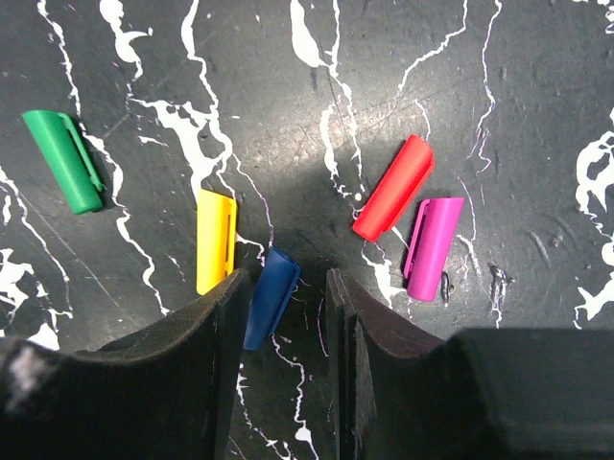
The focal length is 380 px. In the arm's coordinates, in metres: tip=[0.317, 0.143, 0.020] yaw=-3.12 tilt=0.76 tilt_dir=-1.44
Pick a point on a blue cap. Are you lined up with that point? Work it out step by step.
Blue cap: at (271, 298)
Where the gripper would land if lowered straight down: (287, 275)
Gap right in the image ~ -0.007 m
Gap up in the image ~ -0.009 m
Image right, in the arm's axes = (cos(yaw), sin(yaw)) = (cos(-3.12), sin(-3.12)) = (-1.000, -0.022)
Image up, in the arm's axes = (-sin(yaw), cos(yaw)) = (0.022, -1.000)
Move = gap right * image right + gap up * image up = -0.007 * (-1.000, -0.022) + (-0.009) * (0.022, -1.000) = (0.007, 0.009) m
Goal = tip + move = (0.317, 0.143) + (0.007, 0.009) = (0.324, 0.152) m
Distance to move = sqrt(0.007**2 + 0.009**2) = 0.011 m
Lined up (within 0.02 m)? 0.011 < 0.02, so yes
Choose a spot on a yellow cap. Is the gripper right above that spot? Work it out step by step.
Yellow cap: at (216, 241)
Where the gripper would land if lowered straight down: (287, 275)
Gap right in the image ~ -0.028 m
Gap up in the image ~ 0.014 m
Image right, in the arm's axes = (cos(yaw), sin(yaw)) = (cos(-3.12), sin(-3.12)) = (-1.000, -0.022)
Image up, in the arm's axes = (-sin(yaw), cos(yaw)) = (0.022, -1.000)
Move = gap right * image right + gap up * image up = -0.028 * (-1.000, -0.022) + 0.014 * (0.022, -1.000) = (0.028, -0.013) m
Goal = tip + move = (0.317, 0.143) + (0.028, -0.013) = (0.345, 0.130) m
Distance to move = sqrt(0.028**2 + (-0.013)**2) = 0.031 m
Lined up (within 0.02 m)? 0.031 >= 0.02, so no
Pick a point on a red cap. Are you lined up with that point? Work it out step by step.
Red cap: at (393, 187)
Where the gripper would land if lowered straight down: (287, 275)
Gap right in the image ~ 0.040 m
Gap up in the image ~ 0.036 m
Image right, in the arm's axes = (cos(yaw), sin(yaw)) = (cos(-3.12), sin(-3.12)) = (-1.000, -0.022)
Image up, in the arm's axes = (-sin(yaw), cos(yaw)) = (0.022, -1.000)
Move = gap right * image right + gap up * image up = 0.040 * (-1.000, -0.022) + 0.036 * (0.022, -1.000) = (-0.039, -0.037) m
Goal = tip + move = (0.317, 0.143) + (-0.039, -0.037) = (0.278, 0.106) m
Distance to move = sqrt((-0.039)**2 + (-0.037)**2) = 0.054 m
Lined up (within 0.02 m)? 0.054 >= 0.02, so no
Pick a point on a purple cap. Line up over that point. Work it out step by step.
Purple cap: at (434, 247)
Where the gripper would land if lowered straight down: (287, 275)
Gap right in the image ~ 0.055 m
Gap up in the image ~ 0.014 m
Image right, in the arm's axes = (cos(yaw), sin(yaw)) = (cos(-3.12), sin(-3.12)) = (-1.000, -0.022)
Image up, in the arm's axes = (-sin(yaw), cos(yaw)) = (0.022, -1.000)
Move = gap right * image right + gap up * image up = 0.055 * (-1.000, -0.022) + 0.014 * (0.022, -1.000) = (-0.055, -0.015) m
Goal = tip + move = (0.317, 0.143) + (-0.055, -0.015) = (0.262, 0.128) m
Distance to move = sqrt((-0.055)**2 + (-0.015)**2) = 0.057 m
Already lined up (within 0.02 m)? 0.057 >= 0.02, so no
